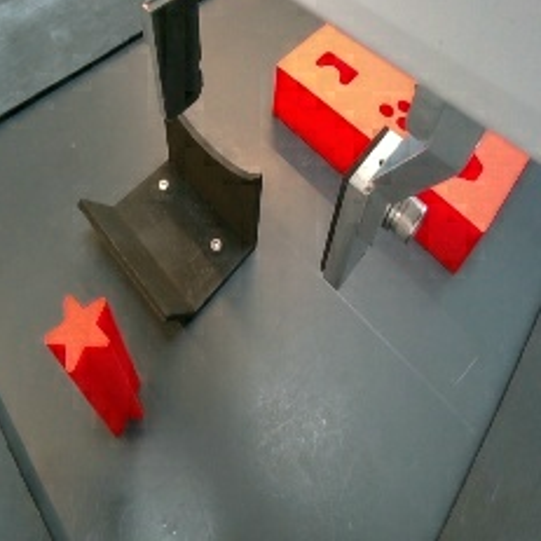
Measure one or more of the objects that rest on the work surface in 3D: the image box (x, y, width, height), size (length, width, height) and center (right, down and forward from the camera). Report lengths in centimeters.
- red star-shaped block: [44, 295, 99, 141]; [3.4, 3.2, 10.1]; [-10.7, 4.8, 23.2] cm
- black plastic holder: [80, 117, 182, 204]; [11.8, 10.6, 6.2]; [-8.8, -4.1, 31.0] cm

